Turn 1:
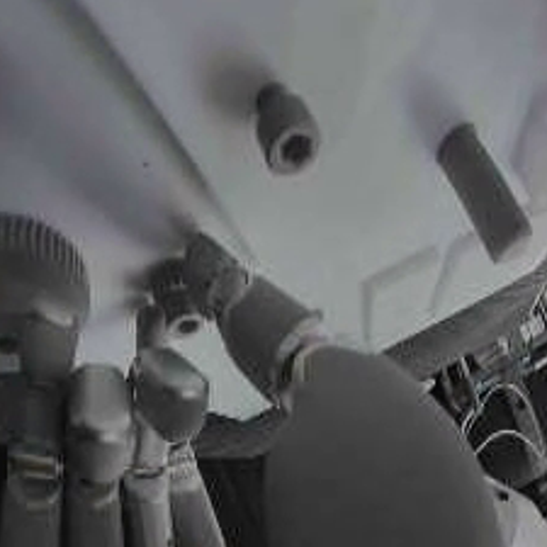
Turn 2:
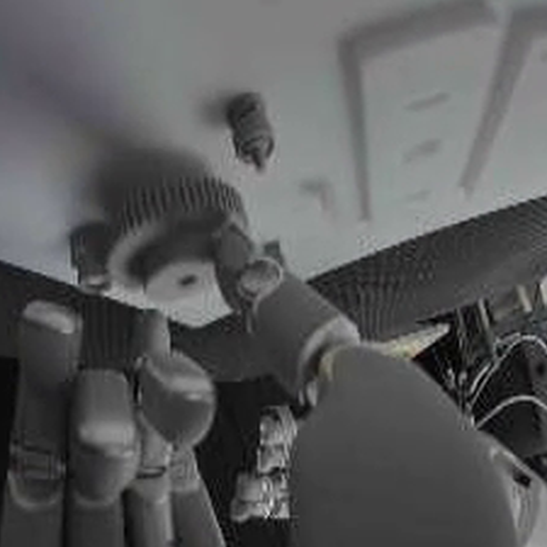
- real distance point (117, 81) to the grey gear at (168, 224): 2 inches
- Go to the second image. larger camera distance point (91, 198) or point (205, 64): Point (91, 198)
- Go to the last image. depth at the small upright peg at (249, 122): 4 inches
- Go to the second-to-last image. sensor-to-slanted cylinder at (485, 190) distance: 4 inches
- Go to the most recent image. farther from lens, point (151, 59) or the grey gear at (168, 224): The grey gear at (168, 224)
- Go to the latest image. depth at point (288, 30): 4 inches
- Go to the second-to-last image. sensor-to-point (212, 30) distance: 2 inches
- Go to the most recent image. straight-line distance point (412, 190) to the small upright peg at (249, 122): 5 inches
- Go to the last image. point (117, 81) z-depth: 3 inches
